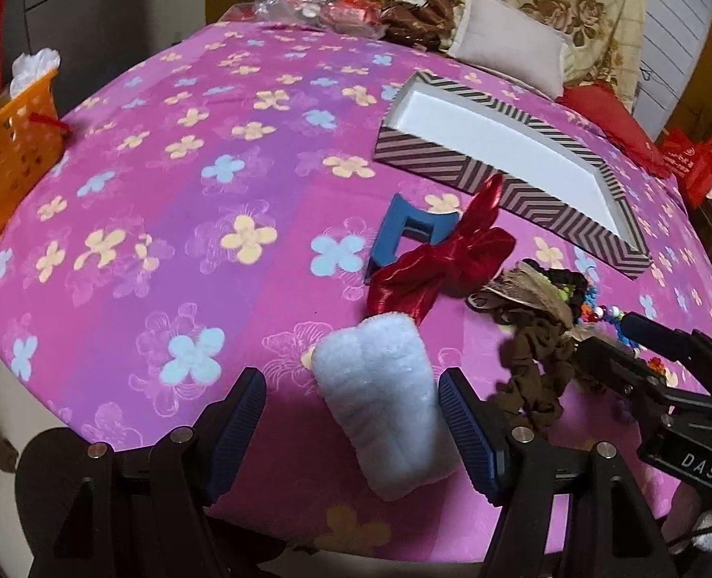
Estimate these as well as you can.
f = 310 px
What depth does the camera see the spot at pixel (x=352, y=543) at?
Approximately 11.5 cm
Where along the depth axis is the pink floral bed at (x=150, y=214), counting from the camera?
Approximately 20.3 cm
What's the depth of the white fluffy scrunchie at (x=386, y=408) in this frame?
Approximately 11.6 cm
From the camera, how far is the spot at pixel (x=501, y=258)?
Approximately 18.0 cm
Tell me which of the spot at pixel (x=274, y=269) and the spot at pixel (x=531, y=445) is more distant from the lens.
The spot at pixel (x=274, y=269)
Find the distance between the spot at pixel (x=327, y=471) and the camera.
Approximately 13.5 cm
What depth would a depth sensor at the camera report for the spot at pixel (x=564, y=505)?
Approximately 12.9 cm
